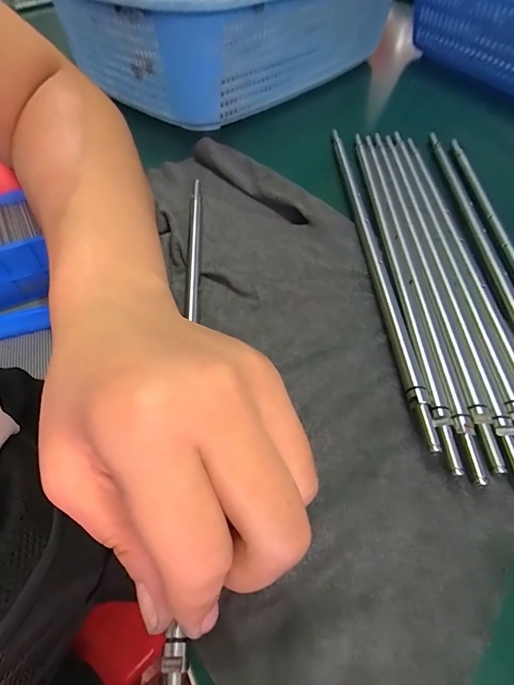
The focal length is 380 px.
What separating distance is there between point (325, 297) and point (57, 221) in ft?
0.44

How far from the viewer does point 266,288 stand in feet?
0.67

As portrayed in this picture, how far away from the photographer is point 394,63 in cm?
59.3

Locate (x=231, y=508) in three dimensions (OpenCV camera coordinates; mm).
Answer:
(-7, 42, 92)

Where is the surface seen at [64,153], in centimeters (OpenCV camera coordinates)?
(-9.8, -9.5, 18.9)

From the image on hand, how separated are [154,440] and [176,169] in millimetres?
252

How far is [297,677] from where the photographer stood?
0.10 metres

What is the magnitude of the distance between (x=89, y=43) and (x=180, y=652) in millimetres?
409

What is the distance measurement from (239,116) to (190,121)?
0.04m

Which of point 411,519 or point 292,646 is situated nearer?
point 292,646

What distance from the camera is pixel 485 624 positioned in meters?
0.12

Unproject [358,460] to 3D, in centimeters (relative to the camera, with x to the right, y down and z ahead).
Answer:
(3.9, 4.6, 14.7)

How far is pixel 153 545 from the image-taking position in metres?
0.08

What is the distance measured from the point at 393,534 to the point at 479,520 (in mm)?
33

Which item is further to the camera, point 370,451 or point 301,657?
point 370,451

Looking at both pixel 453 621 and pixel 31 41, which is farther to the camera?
pixel 31 41

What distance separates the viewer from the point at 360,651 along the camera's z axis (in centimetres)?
11.0

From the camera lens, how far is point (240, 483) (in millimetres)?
90

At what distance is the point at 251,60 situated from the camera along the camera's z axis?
0.985 ft

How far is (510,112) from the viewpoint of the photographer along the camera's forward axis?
364 millimetres

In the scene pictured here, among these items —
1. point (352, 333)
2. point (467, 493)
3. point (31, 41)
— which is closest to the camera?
point (467, 493)

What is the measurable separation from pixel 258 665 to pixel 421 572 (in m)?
0.06

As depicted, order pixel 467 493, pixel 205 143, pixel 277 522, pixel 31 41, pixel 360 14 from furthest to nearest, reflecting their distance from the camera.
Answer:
pixel 360 14
pixel 205 143
pixel 31 41
pixel 467 493
pixel 277 522
